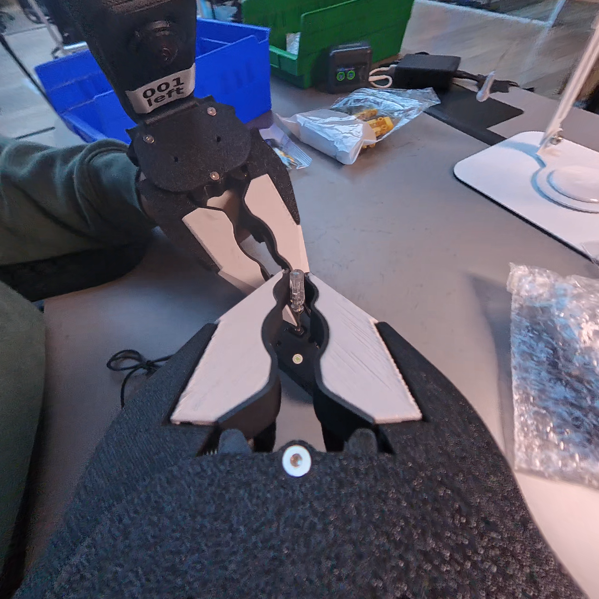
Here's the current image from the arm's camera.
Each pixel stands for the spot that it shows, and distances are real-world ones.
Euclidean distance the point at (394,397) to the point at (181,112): 20.1 cm
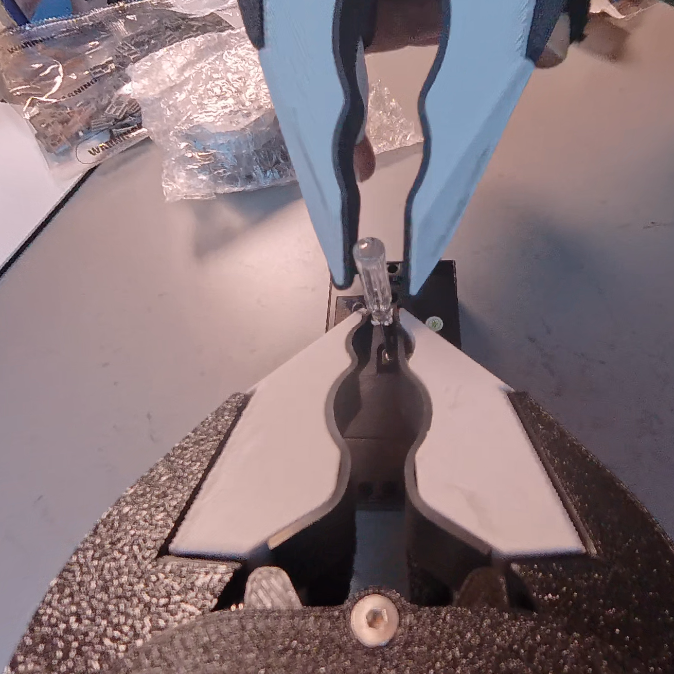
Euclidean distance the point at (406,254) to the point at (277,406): 5.7 cm
